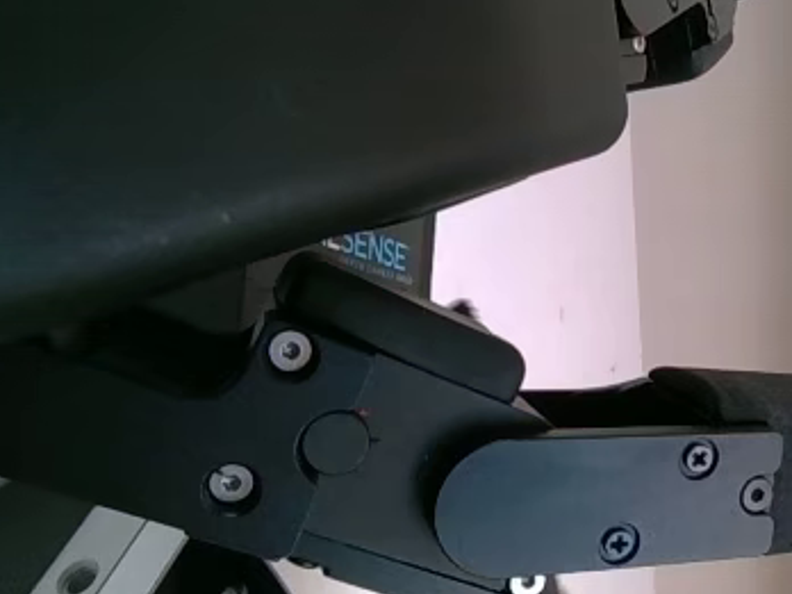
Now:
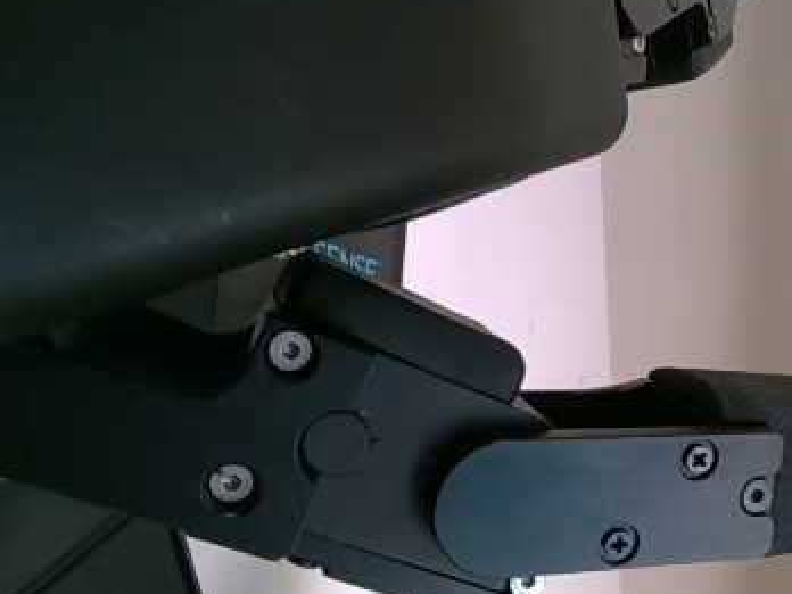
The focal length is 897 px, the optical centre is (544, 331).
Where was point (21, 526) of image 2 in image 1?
[48, 516]
